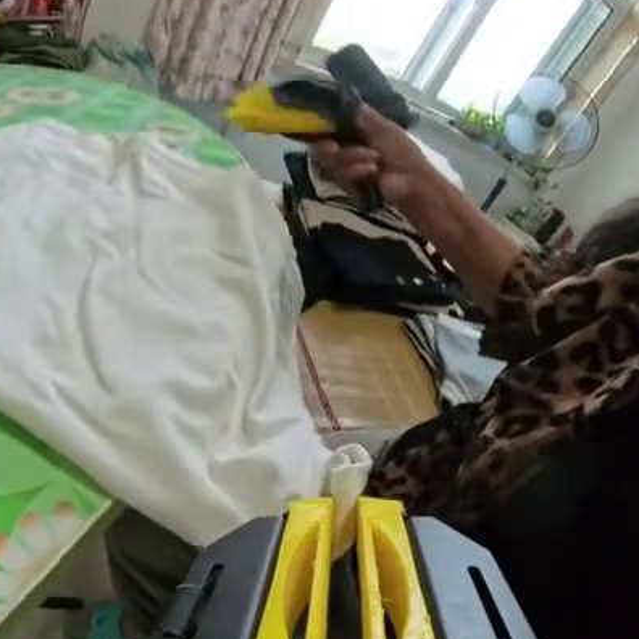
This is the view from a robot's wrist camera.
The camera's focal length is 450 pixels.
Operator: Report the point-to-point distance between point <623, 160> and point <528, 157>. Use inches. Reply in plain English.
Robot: About 36.8 inches, straight-line.
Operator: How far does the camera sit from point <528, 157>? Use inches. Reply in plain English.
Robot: 96.3 inches or so.
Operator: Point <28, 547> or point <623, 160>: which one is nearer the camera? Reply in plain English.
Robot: Point <28, 547>, it seems.
